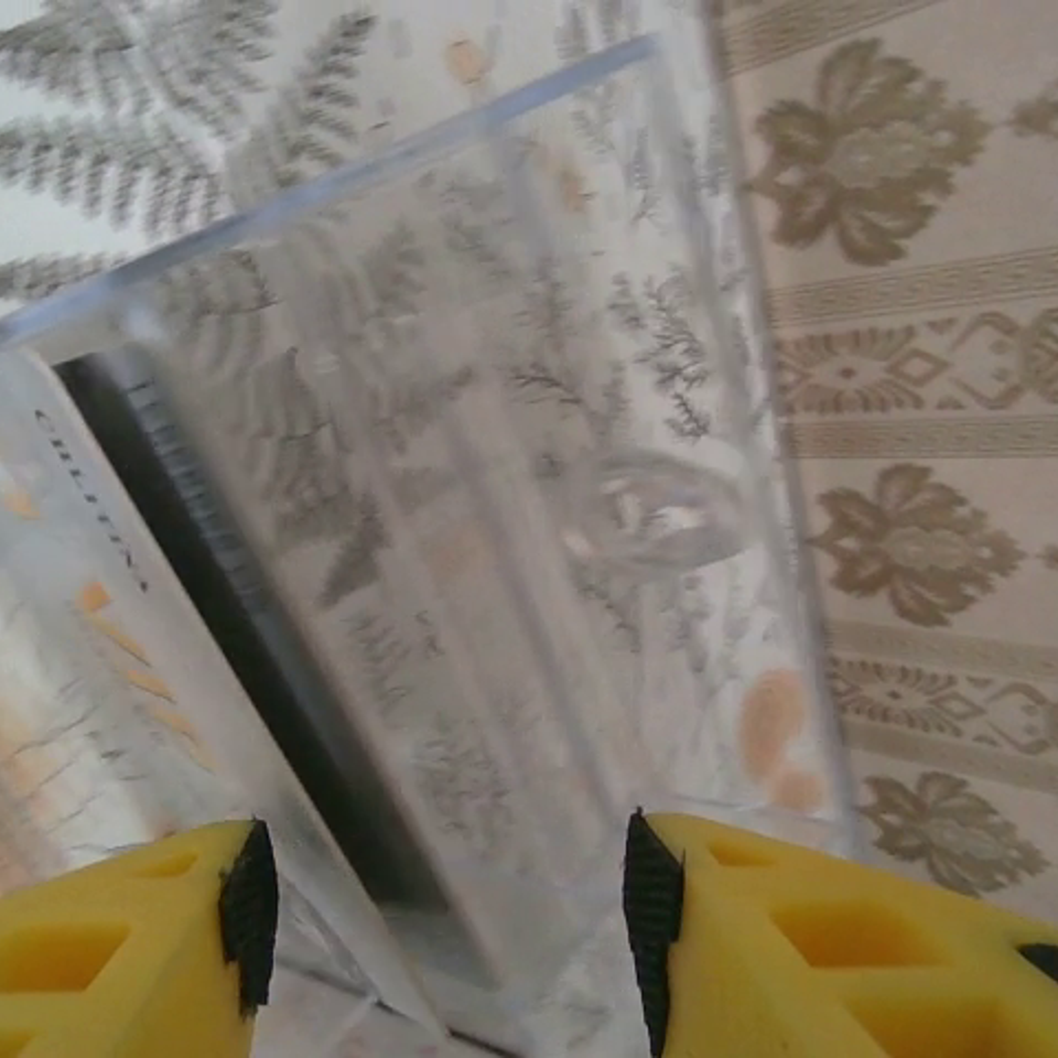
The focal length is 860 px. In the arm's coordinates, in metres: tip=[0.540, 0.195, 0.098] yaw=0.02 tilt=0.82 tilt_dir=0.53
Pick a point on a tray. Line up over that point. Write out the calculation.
Tray: pixel (459, 441)
Spot straight below the gripper: (142, 716)
Error right in the image ≈ 0.076 m
Error up in the image ≈ 0.048 m
Image right, in the arm's axes = (cos(yaw), sin(yaw)) = (cos(0.02), sin(0.02)) = (1.000, 0.020)
Image up, in the arm's axes = (-sin(yaw), cos(yaw)) = (-0.020, 1.000)
Move = error right * image right + error up * image up = 0.076 * (1.000, 0.020) + 0.048 * (-0.020, 1.000) = (0.075, 0.050) m
New position = tip + move = (0.540, 0.195) + (0.075, 0.050) = (0.615, 0.245) m
Distance to move = sqrt(0.075^2 + 0.050^2) = 0.090 m
Already lined up (within 0.02 m)? 0.090 >= 0.02, so no
